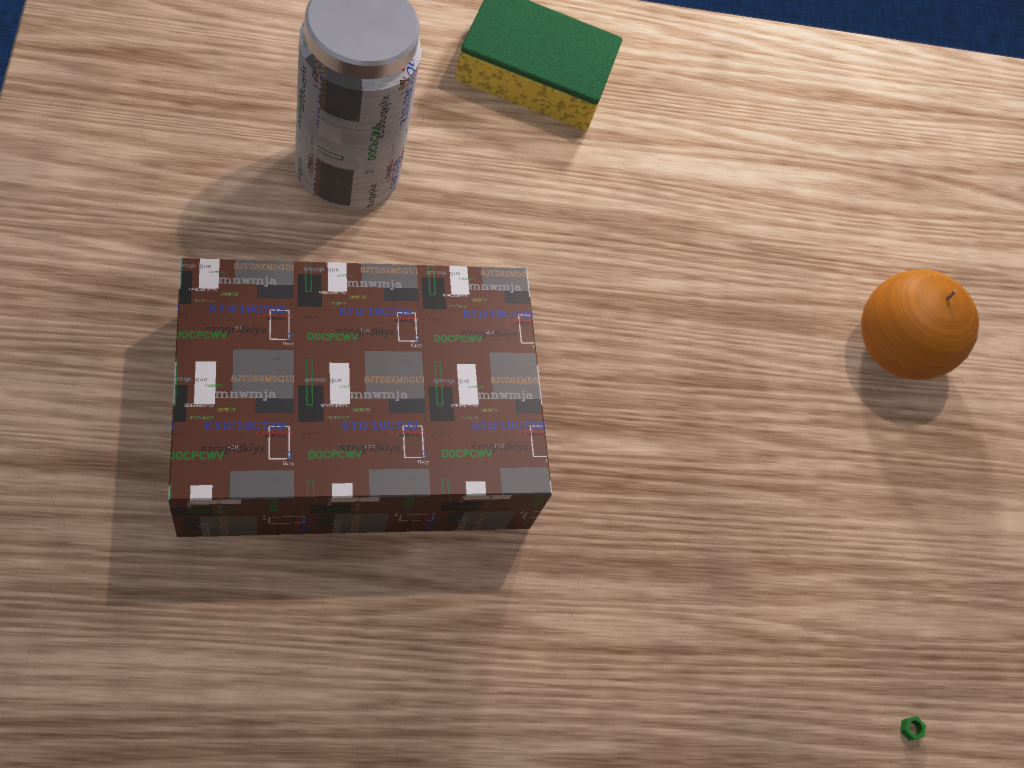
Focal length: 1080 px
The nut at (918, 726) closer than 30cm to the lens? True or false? false
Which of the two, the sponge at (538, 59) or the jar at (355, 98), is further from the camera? the sponge
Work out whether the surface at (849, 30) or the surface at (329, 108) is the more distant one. the surface at (849, 30)
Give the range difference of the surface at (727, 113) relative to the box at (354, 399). 24.8cm
